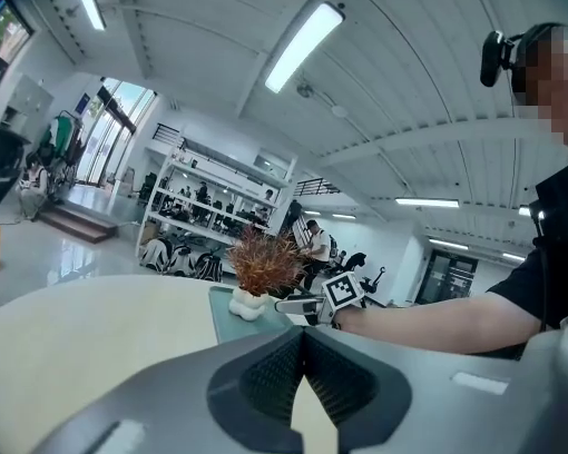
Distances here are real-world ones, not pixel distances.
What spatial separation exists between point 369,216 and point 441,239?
2.247 meters

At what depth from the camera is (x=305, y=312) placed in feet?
1.145

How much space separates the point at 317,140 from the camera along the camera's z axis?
9.953ft

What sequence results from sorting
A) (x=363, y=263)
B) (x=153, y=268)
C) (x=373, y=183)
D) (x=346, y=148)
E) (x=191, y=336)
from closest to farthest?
1. (x=191, y=336)
2. (x=153, y=268)
3. (x=346, y=148)
4. (x=373, y=183)
5. (x=363, y=263)

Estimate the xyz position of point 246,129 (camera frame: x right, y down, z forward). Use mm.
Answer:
(-739, -1886, 3048)

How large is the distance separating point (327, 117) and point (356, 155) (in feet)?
2.650

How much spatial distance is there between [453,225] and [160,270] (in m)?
6.225

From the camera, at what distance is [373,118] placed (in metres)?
1.915

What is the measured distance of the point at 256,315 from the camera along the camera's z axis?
0.440m

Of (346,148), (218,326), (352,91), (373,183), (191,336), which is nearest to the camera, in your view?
(191,336)

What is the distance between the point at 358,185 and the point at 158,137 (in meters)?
8.488

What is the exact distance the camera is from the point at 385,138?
2.084 meters

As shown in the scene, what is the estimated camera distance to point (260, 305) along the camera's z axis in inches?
17.41

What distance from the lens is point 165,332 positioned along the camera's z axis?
281 mm

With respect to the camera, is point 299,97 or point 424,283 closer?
point 299,97

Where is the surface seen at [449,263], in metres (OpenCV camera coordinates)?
(4.938, 0.991, 3.603)

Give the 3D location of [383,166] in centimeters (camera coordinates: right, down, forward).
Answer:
(184.2, -118.4, 278.4)

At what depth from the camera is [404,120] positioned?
1.653 m

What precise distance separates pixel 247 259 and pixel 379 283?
4.812 m

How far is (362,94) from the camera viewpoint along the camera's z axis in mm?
1630

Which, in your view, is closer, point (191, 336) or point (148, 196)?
point (191, 336)

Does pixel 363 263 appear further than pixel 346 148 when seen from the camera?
Yes

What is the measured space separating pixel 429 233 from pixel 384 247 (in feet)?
4.971
